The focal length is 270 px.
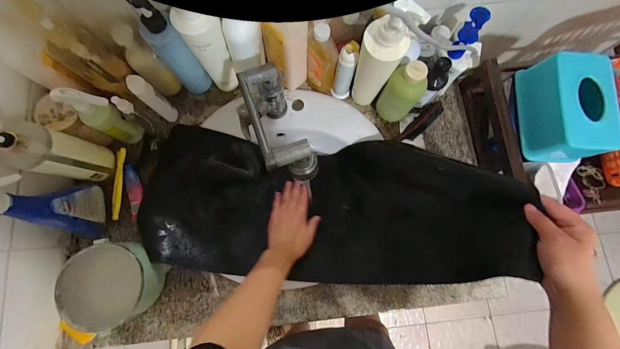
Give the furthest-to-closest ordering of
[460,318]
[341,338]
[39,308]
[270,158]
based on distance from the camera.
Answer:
[460,318] → [341,338] → [39,308] → [270,158]

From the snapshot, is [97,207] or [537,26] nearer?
[97,207]

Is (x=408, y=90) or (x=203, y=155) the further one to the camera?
(x=203, y=155)

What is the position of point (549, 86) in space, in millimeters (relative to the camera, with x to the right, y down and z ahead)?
(450, -165, 504)

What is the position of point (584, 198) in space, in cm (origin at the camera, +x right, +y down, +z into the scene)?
(61.7, 5.4, 60.5)

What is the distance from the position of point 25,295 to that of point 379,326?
803 mm

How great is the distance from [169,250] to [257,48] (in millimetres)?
441

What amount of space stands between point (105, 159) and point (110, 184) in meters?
0.054

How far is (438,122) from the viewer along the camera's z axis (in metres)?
0.640

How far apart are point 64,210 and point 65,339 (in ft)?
0.884

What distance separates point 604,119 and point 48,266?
106.7cm

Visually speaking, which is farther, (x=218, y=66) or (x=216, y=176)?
(x=216, y=176)

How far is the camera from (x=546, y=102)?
1.663 feet

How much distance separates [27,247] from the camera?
0.471 meters

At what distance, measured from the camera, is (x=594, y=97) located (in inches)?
19.49

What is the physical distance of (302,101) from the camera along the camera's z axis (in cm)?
62.7

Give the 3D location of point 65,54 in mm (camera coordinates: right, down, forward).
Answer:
(-398, -196, 437)

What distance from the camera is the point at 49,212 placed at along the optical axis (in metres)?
0.442

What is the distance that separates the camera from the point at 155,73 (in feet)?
1.835

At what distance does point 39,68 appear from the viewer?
48.3 cm

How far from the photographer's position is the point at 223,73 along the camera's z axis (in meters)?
0.560

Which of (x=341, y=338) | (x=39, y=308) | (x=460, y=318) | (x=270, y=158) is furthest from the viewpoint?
(x=460, y=318)

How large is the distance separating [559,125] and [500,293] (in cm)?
35.4
